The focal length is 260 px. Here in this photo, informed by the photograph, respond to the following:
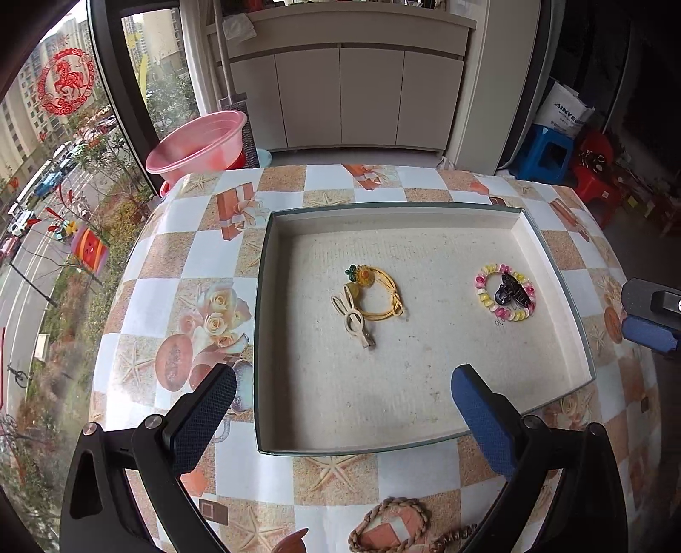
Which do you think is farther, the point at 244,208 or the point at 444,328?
the point at 244,208

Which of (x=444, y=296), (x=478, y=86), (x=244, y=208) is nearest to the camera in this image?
(x=444, y=296)

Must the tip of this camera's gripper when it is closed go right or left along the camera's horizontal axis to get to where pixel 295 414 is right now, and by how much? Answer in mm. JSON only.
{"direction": "left", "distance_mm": 35}

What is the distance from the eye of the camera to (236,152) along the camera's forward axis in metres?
0.73

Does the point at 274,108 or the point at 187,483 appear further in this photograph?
the point at 274,108

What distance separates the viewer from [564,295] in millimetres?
197

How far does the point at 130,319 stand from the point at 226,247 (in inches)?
5.26

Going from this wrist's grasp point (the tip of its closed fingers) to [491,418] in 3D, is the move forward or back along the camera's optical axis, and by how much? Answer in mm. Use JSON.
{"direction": "back", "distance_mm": 61}

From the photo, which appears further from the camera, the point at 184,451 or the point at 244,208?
the point at 244,208

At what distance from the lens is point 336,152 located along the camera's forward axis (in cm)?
117.6

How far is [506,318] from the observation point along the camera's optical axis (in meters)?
0.21

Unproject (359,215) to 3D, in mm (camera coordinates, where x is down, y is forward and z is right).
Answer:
(-76, 253, 17)

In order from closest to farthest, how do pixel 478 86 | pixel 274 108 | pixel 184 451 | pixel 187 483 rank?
pixel 184 451, pixel 187 483, pixel 478 86, pixel 274 108

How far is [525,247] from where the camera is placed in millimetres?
253

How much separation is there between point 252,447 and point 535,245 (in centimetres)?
34.1

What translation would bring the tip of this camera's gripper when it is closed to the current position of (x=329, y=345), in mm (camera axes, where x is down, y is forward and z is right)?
(9, 77, -10)

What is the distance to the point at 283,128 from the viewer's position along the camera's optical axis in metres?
1.08

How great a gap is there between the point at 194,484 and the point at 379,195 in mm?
353

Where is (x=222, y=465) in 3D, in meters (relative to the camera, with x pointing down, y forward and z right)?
(0.136, 0.156, -0.094)

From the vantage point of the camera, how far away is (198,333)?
0.21 metres

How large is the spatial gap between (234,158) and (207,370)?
78.2 centimetres

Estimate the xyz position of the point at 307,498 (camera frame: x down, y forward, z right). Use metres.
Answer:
(0.154, 0.149, -0.026)

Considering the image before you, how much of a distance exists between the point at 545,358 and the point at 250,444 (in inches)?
10.74

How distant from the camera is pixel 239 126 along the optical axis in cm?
66.5

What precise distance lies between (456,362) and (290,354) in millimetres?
136

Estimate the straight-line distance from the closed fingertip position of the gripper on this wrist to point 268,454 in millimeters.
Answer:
81

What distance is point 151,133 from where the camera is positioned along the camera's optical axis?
68.4cm
